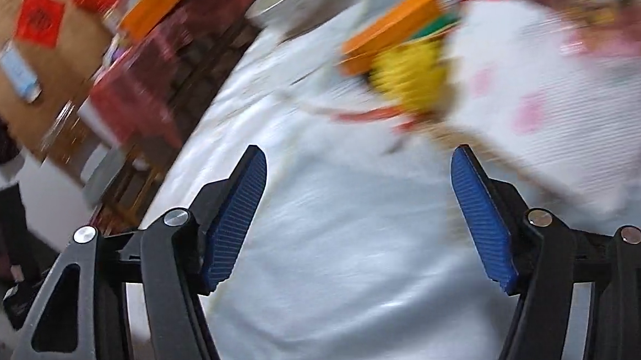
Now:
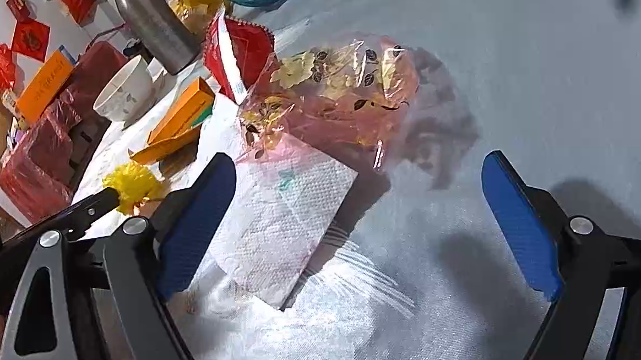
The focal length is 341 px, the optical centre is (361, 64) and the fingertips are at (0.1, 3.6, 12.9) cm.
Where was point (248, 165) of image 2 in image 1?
[573, 62]
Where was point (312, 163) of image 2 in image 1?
out of view
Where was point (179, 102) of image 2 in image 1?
[400, 10]
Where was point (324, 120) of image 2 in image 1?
out of view
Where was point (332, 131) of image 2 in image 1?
out of view
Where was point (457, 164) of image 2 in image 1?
out of view
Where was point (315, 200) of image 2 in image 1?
out of view
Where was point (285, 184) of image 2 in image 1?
[621, 80]
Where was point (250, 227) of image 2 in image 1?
[585, 125]
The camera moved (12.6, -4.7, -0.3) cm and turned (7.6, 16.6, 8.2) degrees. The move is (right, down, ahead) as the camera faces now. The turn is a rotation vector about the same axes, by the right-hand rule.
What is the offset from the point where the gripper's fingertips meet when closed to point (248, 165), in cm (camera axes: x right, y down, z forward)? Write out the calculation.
Same point in image 1: (573, 62)
Lens distortion: too large to triangulate
Depth by eye ~ 17.4 cm
Right of the camera ~ -6.2 cm
Down from the camera ~ 5.5 cm
Offset = (right, down, depth) - fingertips = (-6.2, 5.5, 17.4) - (0.1, 3.6, 12.9) = (-6.3, 1.9, 4.5) cm
Would closing now pinch that exact spot? no
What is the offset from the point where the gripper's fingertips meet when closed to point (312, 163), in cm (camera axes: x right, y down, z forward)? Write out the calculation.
Same point in image 1: out of view, so can't triangulate
Depth by eye ~ 16.6 cm
Right of the camera ~ -2.5 cm
Down from the camera ~ 5.0 cm
Offset = (right, down, depth) - fingertips = (-2.5, 5.0, 16.6) - (0.1, 3.6, 12.9) = (-2.6, 1.4, 3.7) cm
Would closing now pinch that exact spot? no
